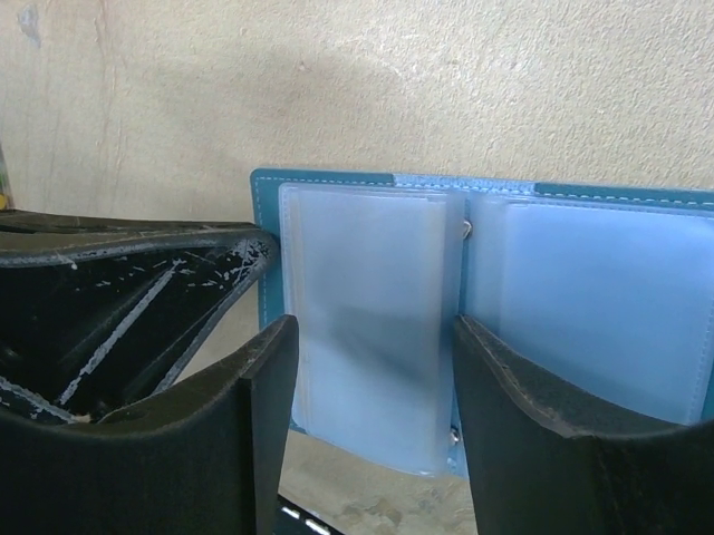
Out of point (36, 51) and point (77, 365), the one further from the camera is point (36, 51).
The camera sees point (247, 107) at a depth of 0.174m.
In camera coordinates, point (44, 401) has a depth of 0.129m.
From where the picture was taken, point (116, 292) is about 0.144m away.
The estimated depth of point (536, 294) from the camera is 0.134m.
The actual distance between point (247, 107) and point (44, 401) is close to 0.111m.
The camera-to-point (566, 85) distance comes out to 0.122m.
